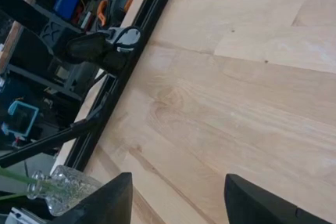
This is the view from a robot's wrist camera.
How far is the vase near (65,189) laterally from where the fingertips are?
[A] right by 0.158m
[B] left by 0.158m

[B] left by 0.158m

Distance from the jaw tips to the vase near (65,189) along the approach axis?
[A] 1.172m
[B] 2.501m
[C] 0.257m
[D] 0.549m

[C] 0.257m

